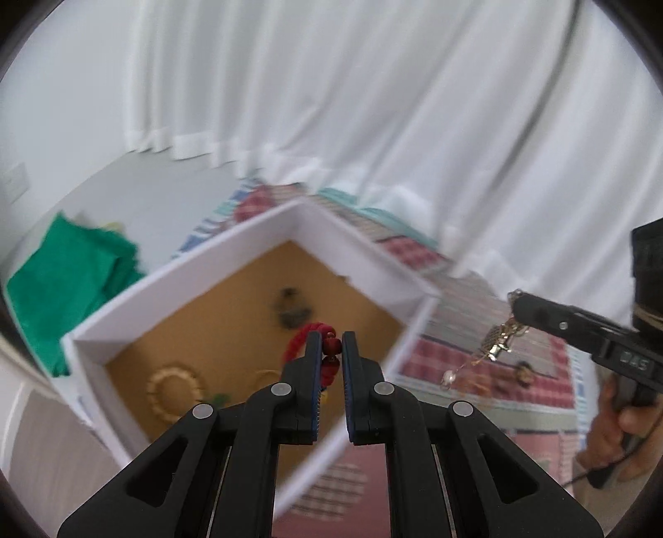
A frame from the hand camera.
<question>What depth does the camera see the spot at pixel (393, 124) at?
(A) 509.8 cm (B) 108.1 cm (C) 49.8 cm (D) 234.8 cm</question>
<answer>C</answer>
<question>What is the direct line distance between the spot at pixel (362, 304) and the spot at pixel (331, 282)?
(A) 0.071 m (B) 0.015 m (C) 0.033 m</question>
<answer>A</answer>
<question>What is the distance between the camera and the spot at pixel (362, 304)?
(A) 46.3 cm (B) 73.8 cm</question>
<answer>A</answer>
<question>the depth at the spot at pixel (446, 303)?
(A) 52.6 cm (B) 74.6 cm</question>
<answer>A</answer>
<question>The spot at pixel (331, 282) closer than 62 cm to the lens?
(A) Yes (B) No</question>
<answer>A</answer>
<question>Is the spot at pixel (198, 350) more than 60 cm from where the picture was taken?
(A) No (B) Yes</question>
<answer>A</answer>
